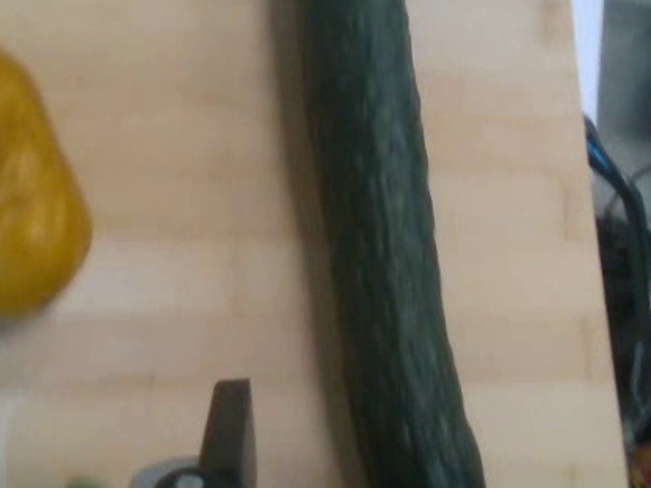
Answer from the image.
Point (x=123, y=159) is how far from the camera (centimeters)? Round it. Around 30 cm.
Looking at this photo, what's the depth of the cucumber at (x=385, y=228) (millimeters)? I'd estimate 277 mm.
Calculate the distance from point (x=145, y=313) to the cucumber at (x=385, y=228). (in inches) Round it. Around 3 in.
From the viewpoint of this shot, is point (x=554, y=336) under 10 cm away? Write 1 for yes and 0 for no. 0
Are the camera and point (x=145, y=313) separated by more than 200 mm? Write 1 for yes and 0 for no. 1
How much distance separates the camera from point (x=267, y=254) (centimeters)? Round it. Roughly 30 cm from the viewpoint.
